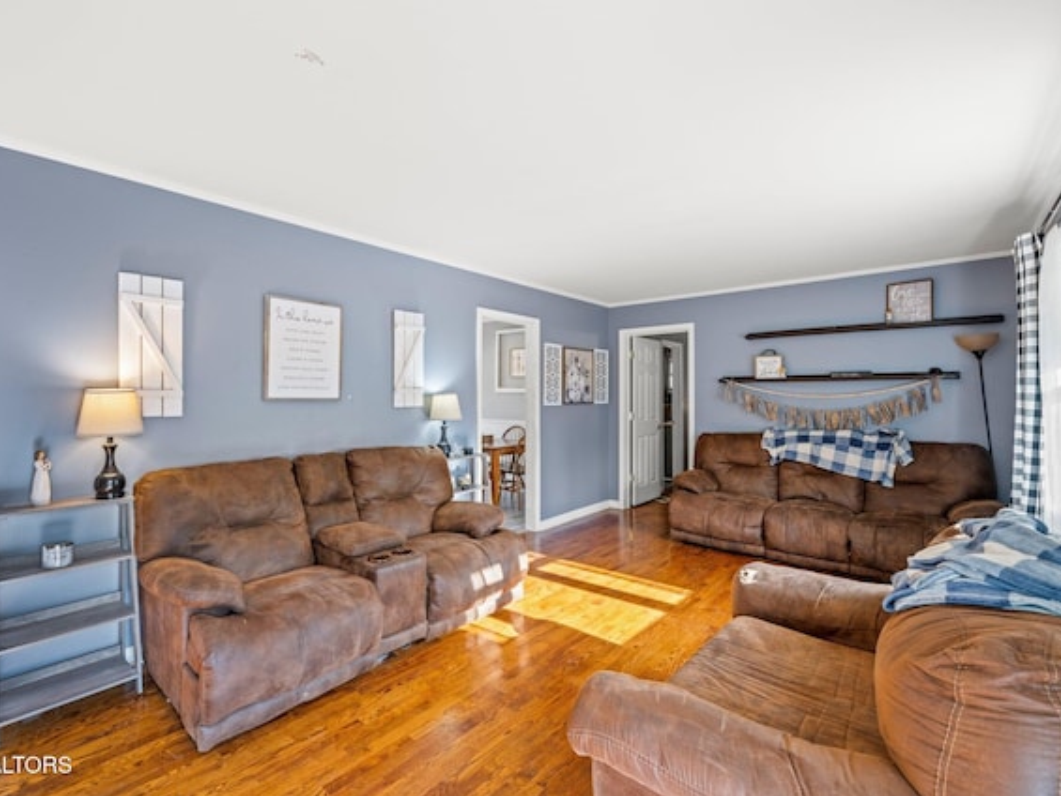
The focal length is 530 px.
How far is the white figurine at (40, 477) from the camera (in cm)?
228.1
